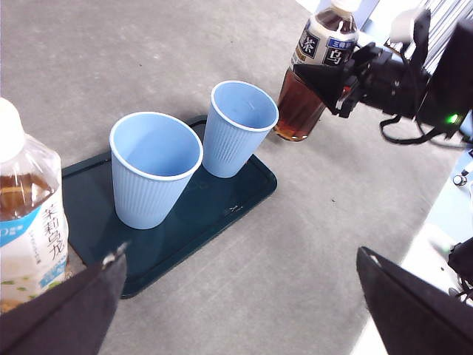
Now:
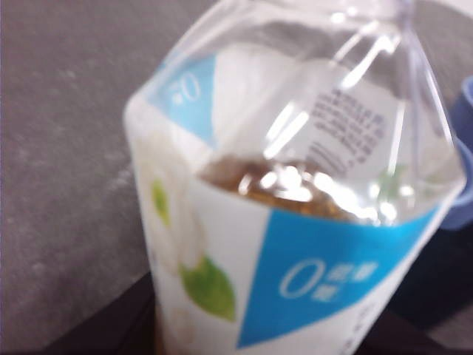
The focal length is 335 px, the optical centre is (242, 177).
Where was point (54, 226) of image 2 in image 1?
out of view
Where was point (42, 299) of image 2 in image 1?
out of view
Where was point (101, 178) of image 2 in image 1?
out of view
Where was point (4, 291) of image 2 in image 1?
out of view
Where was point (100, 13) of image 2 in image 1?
out of view
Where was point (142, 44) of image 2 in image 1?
out of view
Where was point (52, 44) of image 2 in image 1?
out of view
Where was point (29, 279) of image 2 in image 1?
out of view
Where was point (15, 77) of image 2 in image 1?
out of view
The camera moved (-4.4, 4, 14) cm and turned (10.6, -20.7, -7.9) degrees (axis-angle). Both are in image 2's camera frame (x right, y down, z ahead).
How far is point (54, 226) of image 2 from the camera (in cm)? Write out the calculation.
Match in image 1: out of view, so can't triangulate
Depth ≈ 23.6 cm
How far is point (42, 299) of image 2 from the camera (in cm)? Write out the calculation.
Match in image 1: out of view, so can't triangulate
Depth ≈ 20.2 cm
